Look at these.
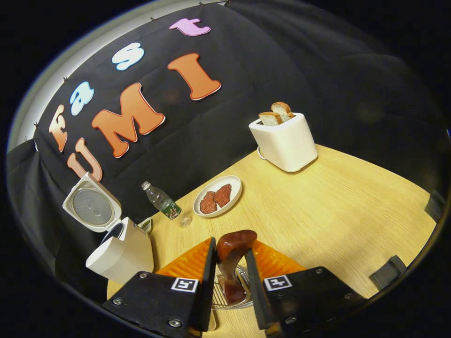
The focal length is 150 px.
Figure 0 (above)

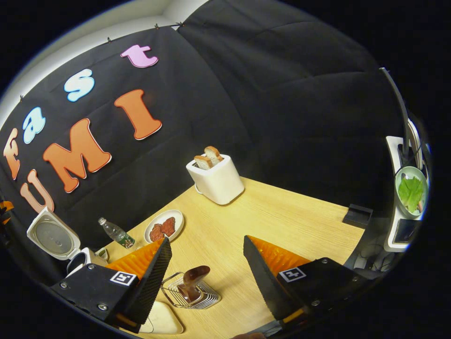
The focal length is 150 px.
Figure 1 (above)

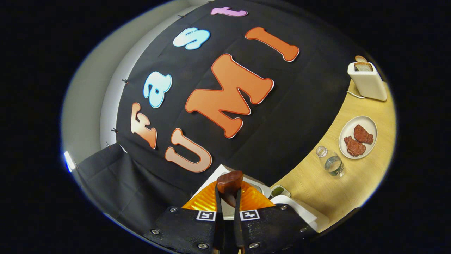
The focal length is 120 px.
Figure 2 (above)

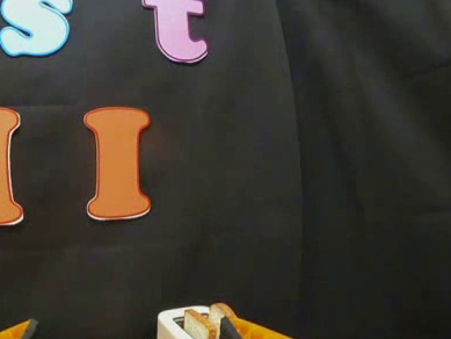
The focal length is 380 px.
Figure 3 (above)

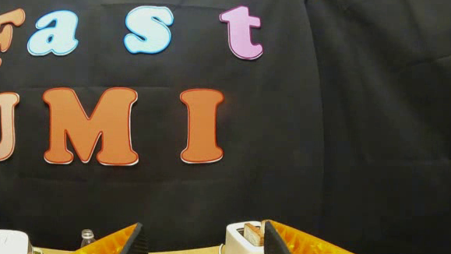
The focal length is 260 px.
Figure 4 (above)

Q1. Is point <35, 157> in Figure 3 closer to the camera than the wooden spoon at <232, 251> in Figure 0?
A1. No.

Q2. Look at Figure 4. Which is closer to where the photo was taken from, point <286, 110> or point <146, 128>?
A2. Point <146, 128>.

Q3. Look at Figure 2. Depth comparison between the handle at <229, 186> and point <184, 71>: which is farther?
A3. Point <184, 71>.

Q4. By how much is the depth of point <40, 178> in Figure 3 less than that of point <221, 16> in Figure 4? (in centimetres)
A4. 18.8 cm.

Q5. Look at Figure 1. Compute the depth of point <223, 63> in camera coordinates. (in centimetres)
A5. 69.7 cm.

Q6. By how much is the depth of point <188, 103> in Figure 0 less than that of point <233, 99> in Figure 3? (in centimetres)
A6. 43.0 cm.

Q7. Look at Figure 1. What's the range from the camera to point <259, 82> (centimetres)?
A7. 66.4 cm.

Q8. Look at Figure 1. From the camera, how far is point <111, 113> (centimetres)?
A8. 55.9 cm.

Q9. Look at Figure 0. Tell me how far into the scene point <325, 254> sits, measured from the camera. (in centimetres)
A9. 16.8 cm.

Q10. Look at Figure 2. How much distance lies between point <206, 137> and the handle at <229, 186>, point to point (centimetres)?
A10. 50.4 cm.

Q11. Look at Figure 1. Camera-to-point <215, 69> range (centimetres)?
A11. 77.1 cm.

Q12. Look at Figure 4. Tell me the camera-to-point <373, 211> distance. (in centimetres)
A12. 79.3 cm.

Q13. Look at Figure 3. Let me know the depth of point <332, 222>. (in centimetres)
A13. 104.1 cm.

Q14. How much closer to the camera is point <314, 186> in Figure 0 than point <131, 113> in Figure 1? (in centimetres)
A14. 30.0 cm.

